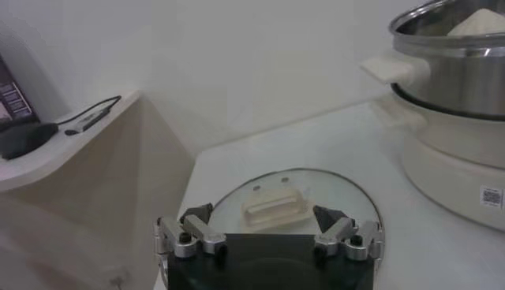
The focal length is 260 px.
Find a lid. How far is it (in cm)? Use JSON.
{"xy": [267, 207], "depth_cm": 37.6}
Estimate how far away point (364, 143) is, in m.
0.508
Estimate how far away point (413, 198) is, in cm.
36.9
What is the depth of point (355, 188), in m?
0.417
